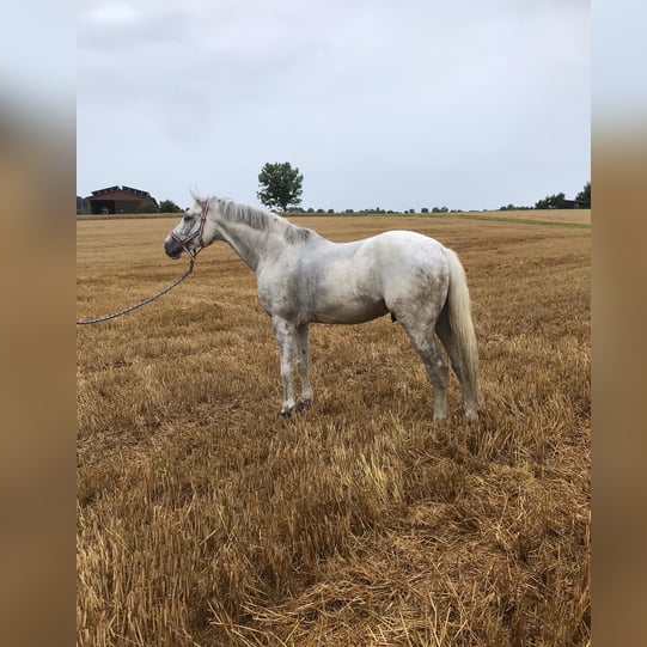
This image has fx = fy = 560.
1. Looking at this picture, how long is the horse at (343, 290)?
270 cm
